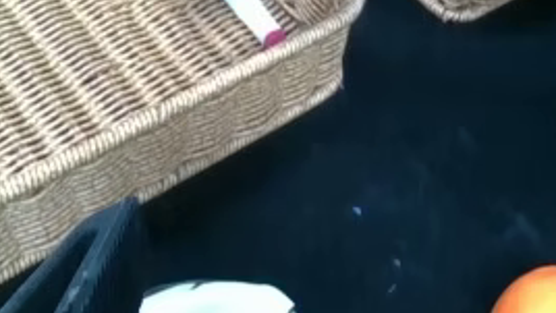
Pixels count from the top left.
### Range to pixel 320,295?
About 34.2 centimeters.

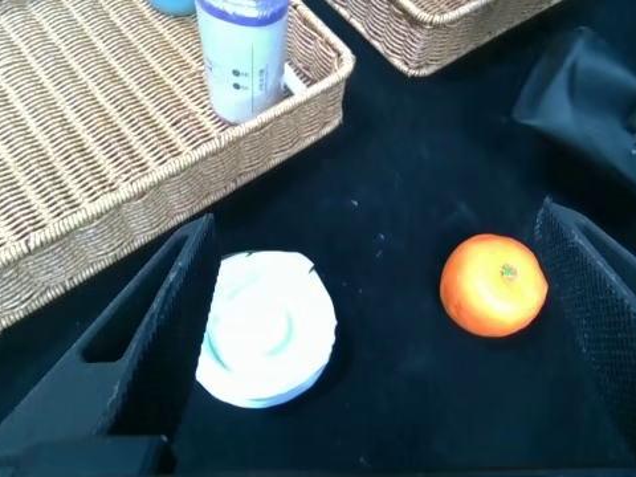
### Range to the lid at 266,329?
About 28.3 centimeters.

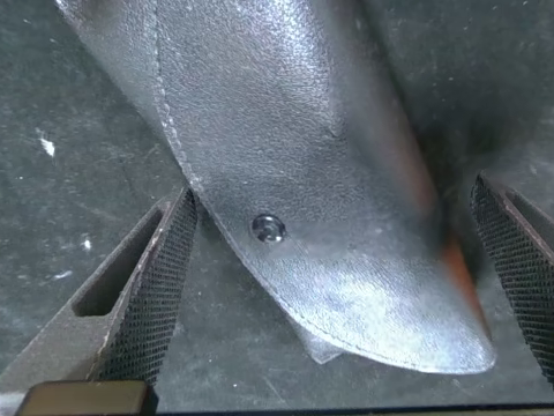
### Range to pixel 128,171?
About 13.0 centimeters.

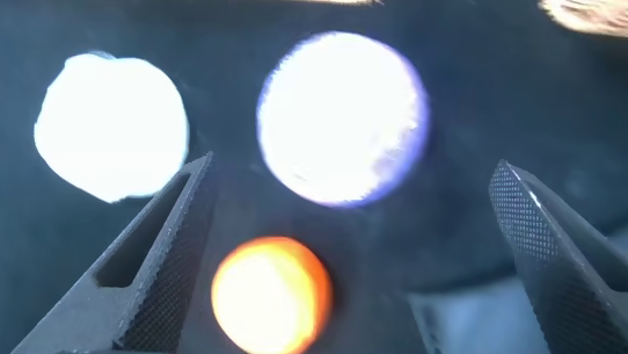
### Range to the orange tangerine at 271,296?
About 22.5 centimeters.

